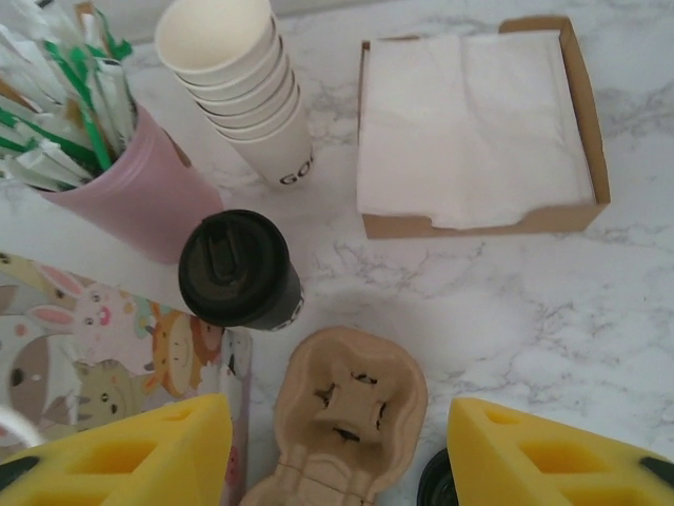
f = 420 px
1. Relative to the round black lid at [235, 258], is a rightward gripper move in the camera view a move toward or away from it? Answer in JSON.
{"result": "away from"}
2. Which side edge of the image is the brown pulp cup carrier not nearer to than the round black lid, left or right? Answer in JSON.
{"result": "left"}
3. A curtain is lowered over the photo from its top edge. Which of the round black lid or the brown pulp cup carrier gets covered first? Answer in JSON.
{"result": "the round black lid"}
